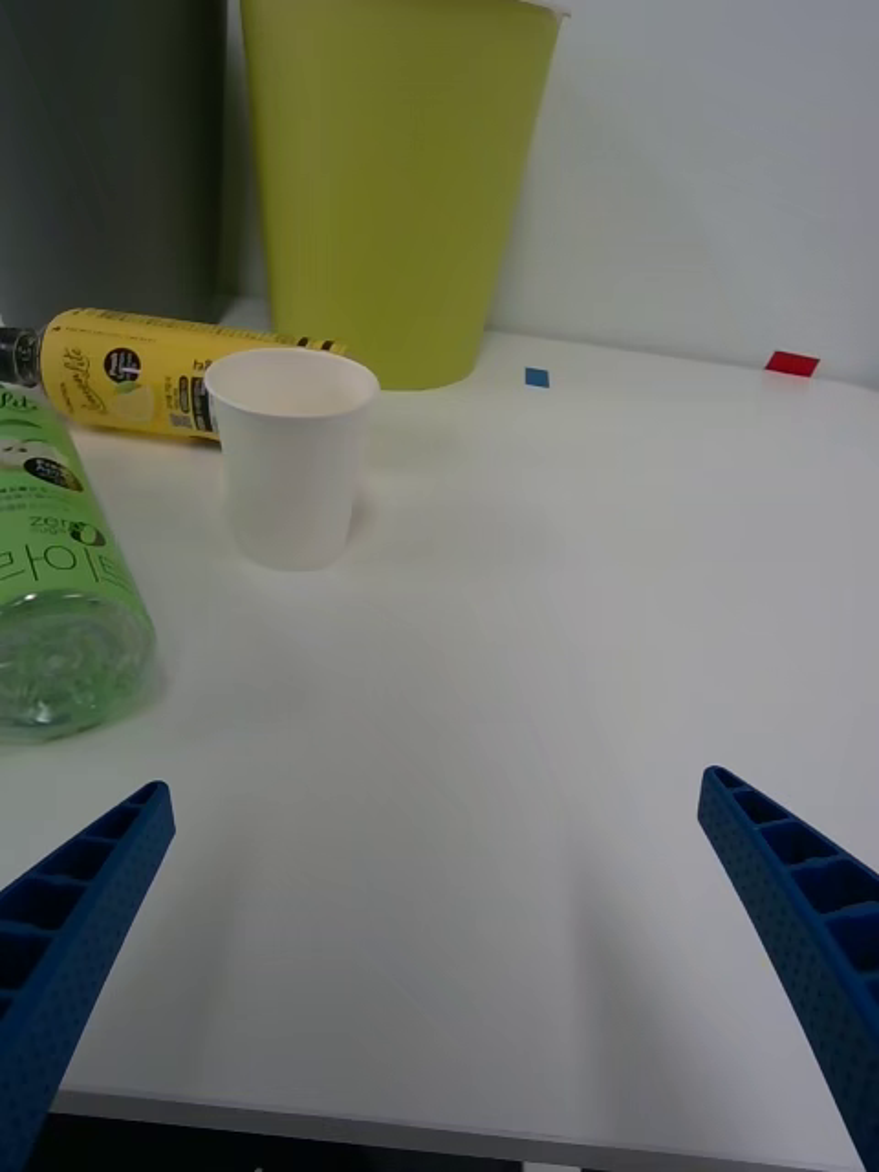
If the camera pans left, does the bottle seen at 129,372 leave the frame earlier or later than whatever is at the centre right now?
=> Later.
The arm nudges the small white cup seen at 292,442 directly toward the bottle seen at 129,372. In which image direction does the small white cup seen at 292,442 move, left or right?
=> Left.
